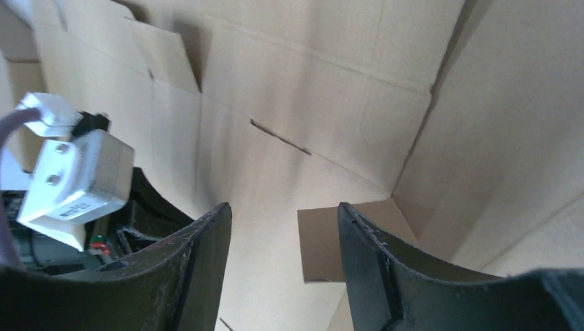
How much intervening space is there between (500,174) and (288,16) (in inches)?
6.08

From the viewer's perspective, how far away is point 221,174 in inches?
11.28

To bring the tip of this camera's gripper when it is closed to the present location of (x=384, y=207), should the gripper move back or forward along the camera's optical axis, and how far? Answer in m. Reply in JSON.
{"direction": "forward", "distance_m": 0.029}

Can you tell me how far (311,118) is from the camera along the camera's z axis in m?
0.202

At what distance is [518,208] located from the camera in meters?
0.148

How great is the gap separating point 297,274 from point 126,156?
16.8 centimetres

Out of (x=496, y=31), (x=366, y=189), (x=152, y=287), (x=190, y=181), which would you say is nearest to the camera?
(x=152, y=287)

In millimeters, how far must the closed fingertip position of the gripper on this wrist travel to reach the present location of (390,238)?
63

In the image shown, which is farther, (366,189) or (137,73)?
(137,73)

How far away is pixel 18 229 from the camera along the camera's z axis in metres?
0.197

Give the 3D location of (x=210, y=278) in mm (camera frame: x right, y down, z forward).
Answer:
(-29, 40, 107)

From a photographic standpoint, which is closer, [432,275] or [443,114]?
[432,275]

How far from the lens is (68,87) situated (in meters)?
0.453

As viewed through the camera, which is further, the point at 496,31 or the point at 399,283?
the point at 496,31

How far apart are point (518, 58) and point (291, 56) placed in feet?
0.411

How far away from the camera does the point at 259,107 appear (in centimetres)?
23.0

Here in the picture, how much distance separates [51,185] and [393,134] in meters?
0.190

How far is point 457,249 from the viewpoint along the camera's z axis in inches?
6.72

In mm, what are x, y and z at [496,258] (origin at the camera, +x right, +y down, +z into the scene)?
(111, 50, 160)

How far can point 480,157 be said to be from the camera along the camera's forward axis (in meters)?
0.152

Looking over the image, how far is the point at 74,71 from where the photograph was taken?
426 mm

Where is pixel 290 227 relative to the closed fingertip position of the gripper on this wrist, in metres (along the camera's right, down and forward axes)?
(0.002, 0.030, 0.102)

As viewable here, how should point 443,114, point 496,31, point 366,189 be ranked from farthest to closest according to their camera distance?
point 366,189, point 443,114, point 496,31

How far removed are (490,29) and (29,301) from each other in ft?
0.579

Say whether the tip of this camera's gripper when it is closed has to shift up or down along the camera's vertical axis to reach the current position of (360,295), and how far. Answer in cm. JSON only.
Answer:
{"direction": "down", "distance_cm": 2.4}

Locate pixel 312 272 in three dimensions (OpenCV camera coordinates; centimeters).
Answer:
(0.9, 4.8, 13.8)
